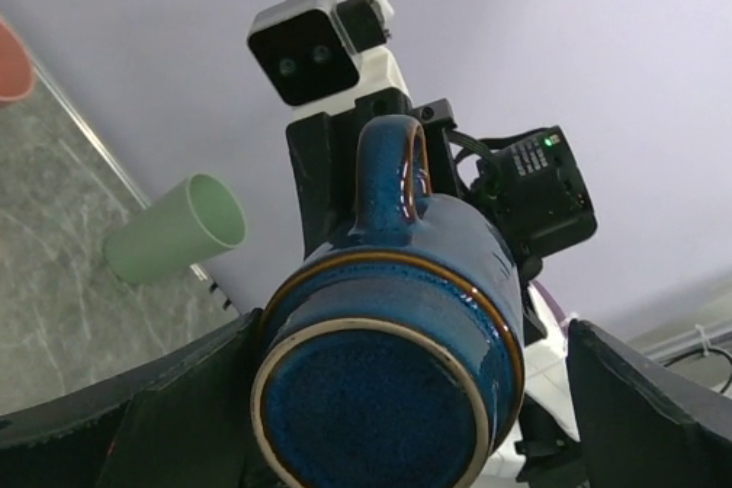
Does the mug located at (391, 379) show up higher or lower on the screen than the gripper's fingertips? lower
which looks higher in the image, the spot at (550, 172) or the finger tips the spot at (550, 172)
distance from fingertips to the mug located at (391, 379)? approx. 36 millimetres
